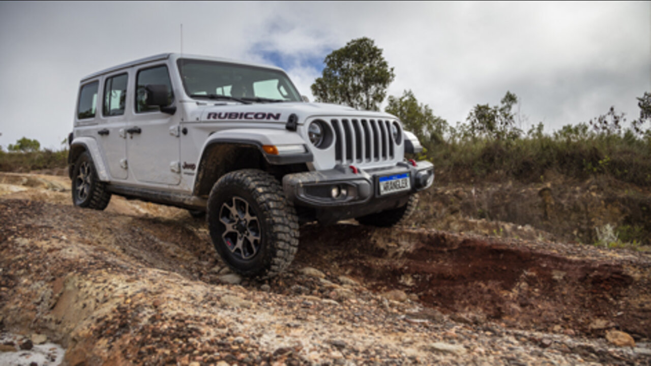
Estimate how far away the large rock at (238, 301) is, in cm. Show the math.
Edge pixels: (220, 299), (252, 305)
Actual size ≈ 19.9 cm
Size in the image = √((252 - 220)² + (305 - 299)²) = 33 px
Focal length ≈ 430 px
Depth = focal length · actual size / size in the image = 430 · 19.9 / 33 = 259.3 cm
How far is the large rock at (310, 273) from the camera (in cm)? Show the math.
Edge pixels: (299, 269), (325, 276)
Actual size ≈ 23.0 cm
Size in the image = √((325 - 299)² + (276 - 269)²) = 27 px
Depth = focal length · actual size / size in the image = 430 · 23.0 / 27 = 366.3 cm
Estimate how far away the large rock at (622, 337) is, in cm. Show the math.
Edge pixels: (605, 335), (635, 342)
Actual size ≈ 18.9 cm
Size in the image = √((635 - 605)² + (342 - 335)²) = 31 px
Depth = focal length · actual size / size in the image = 430 · 18.9 / 31 = 262.2 cm
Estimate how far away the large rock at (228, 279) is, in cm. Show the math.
Edge pixels: (218, 278), (242, 278)
Actual size ≈ 19.6 cm
Size in the image = 242 - 218 = 24 px
Depth = focal length · actual size / size in the image = 430 · 19.6 / 24 = 351.2 cm
